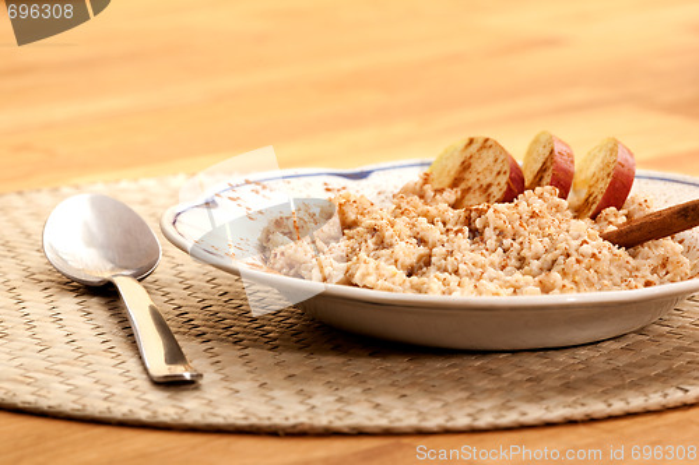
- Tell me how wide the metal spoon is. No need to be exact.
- 0.03 m
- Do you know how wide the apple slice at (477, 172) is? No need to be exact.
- Maybe 0.04 m.
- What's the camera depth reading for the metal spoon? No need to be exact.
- 0.69 m, roughly.
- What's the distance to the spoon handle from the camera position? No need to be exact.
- It's roughly 0.61 m from the lens.
